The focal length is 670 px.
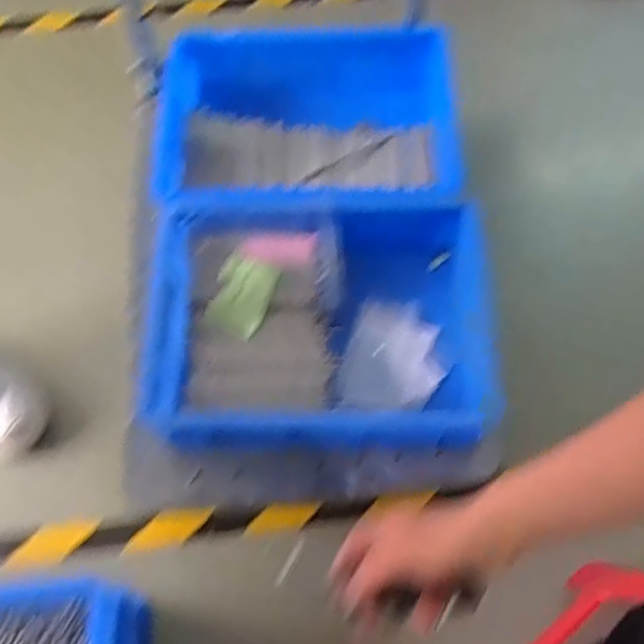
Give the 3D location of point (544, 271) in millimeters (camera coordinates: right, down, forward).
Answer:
(650, -148, 1952)

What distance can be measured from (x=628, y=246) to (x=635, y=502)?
157.1 centimetres

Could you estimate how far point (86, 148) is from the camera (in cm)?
108.2

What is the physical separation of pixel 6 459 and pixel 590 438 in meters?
0.798

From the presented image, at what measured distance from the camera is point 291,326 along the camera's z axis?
2.663ft

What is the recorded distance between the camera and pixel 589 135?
4.906ft

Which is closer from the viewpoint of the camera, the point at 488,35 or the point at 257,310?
the point at 257,310

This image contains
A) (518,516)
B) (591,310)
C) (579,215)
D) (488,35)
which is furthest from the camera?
(591,310)

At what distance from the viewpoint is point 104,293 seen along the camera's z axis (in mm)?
1099

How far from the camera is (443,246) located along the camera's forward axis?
882 mm

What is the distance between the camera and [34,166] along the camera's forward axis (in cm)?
103.9

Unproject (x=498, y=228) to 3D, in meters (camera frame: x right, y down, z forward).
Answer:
(0.485, -0.256, 1.830)

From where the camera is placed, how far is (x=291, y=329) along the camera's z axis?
0.803m

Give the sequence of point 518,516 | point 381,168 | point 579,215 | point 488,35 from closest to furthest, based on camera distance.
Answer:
1. point 518,516
2. point 381,168
3. point 488,35
4. point 579,215

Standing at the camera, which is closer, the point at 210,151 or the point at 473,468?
the point at 473,468

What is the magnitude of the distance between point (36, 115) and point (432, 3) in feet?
2.529

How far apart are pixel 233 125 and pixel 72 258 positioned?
36.0 cm

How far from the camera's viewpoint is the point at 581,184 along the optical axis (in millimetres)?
1649

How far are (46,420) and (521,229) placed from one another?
4.441 feet

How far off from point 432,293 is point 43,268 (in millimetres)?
618

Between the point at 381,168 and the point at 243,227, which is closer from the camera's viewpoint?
the point at 243,227

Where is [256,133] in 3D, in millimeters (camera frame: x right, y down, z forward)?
(-92, -268, 948)

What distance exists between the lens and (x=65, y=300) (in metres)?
1.088
